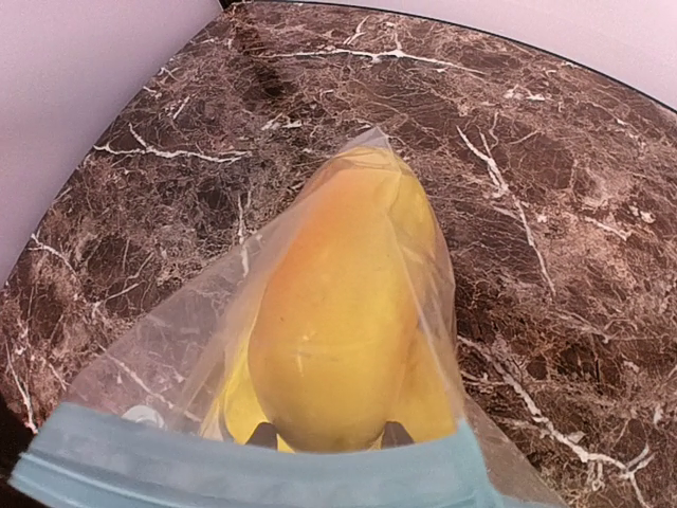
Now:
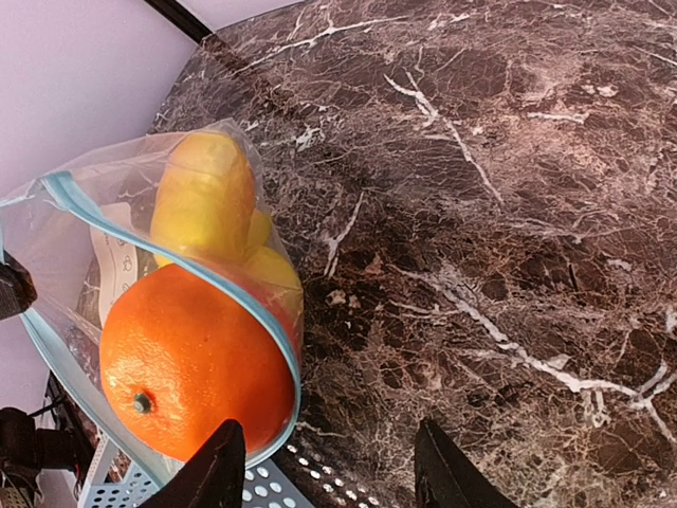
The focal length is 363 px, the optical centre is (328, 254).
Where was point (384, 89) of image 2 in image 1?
[456, 142]
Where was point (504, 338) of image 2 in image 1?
[538, 412]
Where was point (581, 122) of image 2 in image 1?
[624, 238]
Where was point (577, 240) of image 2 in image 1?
[605, 340]
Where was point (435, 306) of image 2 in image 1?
[484, 375]
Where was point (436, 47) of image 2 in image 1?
[511, 118]
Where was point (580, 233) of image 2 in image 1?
[608, 334]
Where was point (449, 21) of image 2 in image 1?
[525, 96]
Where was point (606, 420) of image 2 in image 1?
[601, 486]
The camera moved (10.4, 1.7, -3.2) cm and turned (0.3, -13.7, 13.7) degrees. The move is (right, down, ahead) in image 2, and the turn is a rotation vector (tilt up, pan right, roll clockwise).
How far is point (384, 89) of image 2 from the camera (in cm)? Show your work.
Match in image 1: (456, 142)
Lens distortion: too large to triangulate
Estimated depth ≈ 30.0 cm
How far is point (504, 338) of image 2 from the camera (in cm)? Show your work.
Match in image 1: (538, 412)
Lens distortion: too large to triangulate
Estimated depth ≈ 19.2 cm
